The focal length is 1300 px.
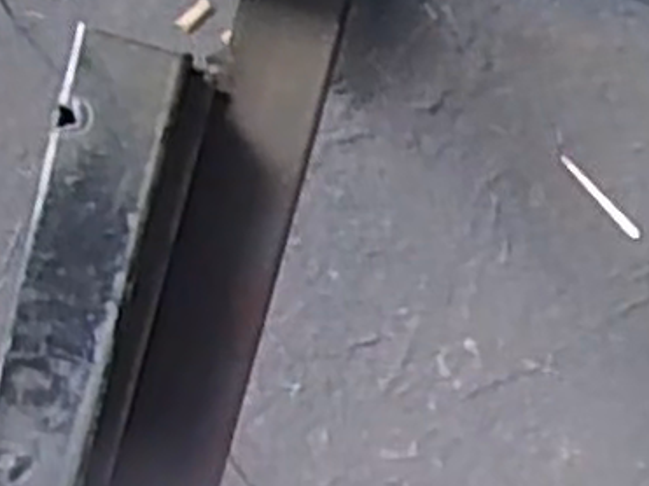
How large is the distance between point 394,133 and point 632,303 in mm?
255

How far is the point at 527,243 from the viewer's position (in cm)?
109.8

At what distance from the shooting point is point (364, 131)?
1.069 metres

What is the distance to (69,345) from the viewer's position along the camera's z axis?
0.211m

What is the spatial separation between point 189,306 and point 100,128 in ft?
0.129

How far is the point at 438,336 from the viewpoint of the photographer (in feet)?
3.557

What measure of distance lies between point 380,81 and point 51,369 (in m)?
0.875

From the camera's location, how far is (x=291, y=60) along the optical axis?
236 millimetres

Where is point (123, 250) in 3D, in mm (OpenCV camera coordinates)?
(-33, 1, 211)

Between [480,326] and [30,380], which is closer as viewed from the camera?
[30,380]

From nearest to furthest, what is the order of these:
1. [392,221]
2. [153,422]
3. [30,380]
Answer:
[30,380], [153,422], [392,221]

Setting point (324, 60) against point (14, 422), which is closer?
point (14, 422)

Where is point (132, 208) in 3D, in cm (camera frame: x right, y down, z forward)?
(-3.1, -0.5, 21.1)

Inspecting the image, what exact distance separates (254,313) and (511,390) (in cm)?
87.2

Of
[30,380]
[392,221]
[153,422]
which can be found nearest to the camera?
[30,380]

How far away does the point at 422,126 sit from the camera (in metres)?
1.080

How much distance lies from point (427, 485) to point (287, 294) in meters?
0.200

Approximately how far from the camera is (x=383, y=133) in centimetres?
107.3

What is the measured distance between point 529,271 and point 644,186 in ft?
0.412

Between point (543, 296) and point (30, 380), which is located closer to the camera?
point (30, 380)

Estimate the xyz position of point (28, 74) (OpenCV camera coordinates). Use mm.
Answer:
(-237, -135, 1053)

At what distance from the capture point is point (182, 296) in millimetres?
233

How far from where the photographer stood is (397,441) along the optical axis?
42.73 inches
